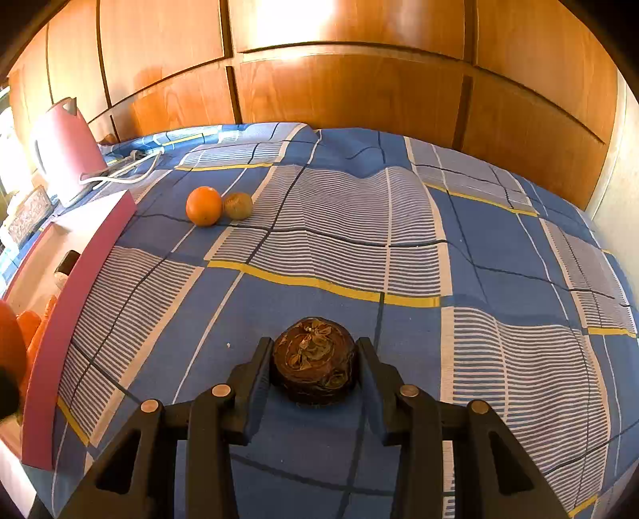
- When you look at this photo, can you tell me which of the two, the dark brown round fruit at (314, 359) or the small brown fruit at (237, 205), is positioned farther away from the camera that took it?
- the small brown fruit
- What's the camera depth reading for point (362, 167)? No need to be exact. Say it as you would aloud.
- twenty-five centimetres
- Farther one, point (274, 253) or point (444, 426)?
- point (274, 253)
